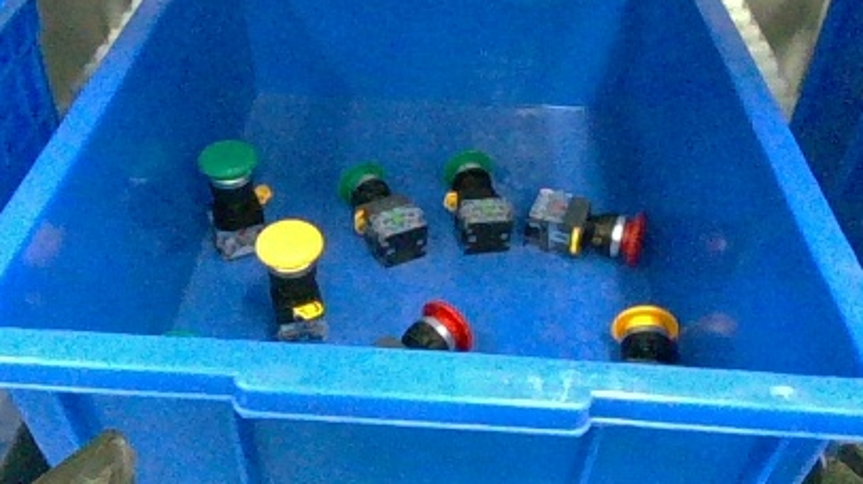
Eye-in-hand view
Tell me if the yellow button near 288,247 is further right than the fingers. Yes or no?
No.
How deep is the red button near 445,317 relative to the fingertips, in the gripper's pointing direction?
0.349 meters.
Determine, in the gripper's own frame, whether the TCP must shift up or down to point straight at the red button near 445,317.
Down.
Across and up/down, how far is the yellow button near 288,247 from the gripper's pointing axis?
Left 0.074 meters, then down 0.170 meters.
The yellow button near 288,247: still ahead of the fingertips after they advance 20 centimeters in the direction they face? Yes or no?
Yes.
